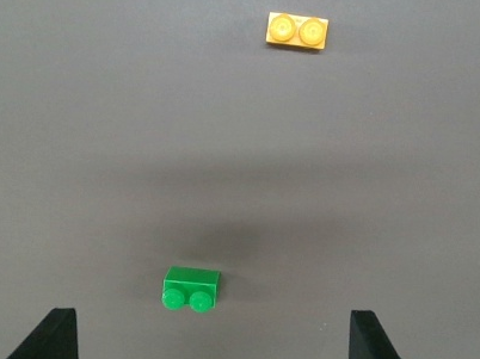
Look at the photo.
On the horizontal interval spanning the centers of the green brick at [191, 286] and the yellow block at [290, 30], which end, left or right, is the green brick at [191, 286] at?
Left
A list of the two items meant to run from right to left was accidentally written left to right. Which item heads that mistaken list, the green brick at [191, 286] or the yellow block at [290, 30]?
The green brick
